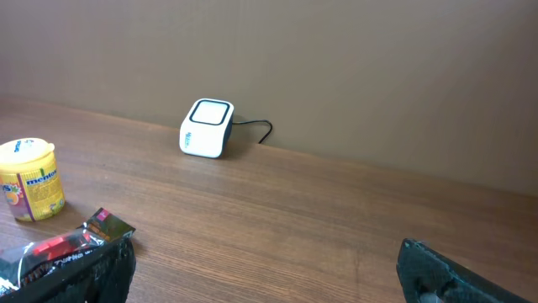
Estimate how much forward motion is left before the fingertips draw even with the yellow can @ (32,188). 0.201 m
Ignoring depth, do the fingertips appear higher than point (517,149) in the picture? No
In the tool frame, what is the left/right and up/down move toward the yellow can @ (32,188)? Left by 0.282 m and down by 0.105 m
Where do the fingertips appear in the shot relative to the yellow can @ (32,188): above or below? Below
